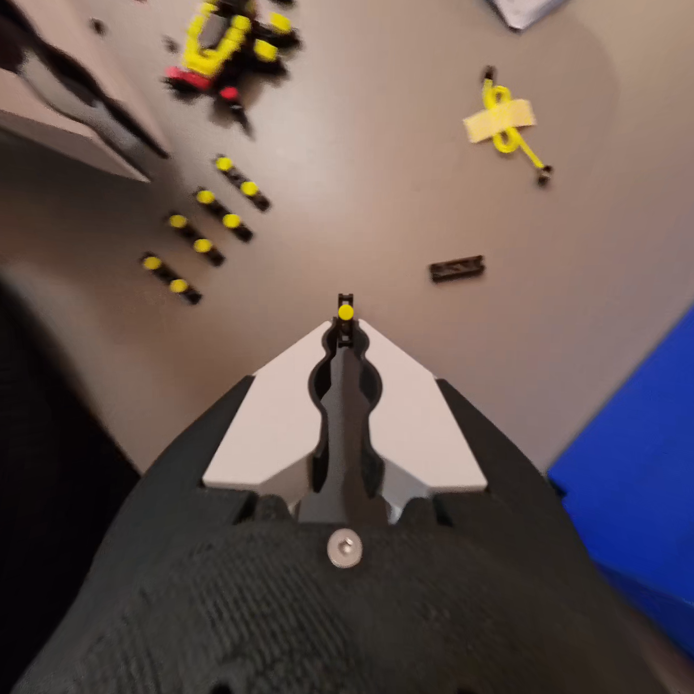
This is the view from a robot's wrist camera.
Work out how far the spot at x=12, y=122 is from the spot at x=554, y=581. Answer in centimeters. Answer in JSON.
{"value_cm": 22.9}
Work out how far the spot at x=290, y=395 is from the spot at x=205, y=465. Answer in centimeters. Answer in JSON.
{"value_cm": 2.8}
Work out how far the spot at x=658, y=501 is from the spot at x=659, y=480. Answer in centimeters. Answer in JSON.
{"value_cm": 0.8}
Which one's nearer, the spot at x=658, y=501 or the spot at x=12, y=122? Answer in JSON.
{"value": "spot at x=658, y=501"}
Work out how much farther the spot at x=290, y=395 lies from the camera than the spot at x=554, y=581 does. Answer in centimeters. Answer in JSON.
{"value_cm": 3.8}
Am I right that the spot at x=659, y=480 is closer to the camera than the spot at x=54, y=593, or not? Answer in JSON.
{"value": true}
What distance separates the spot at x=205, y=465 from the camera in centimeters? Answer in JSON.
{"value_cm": 6.7}
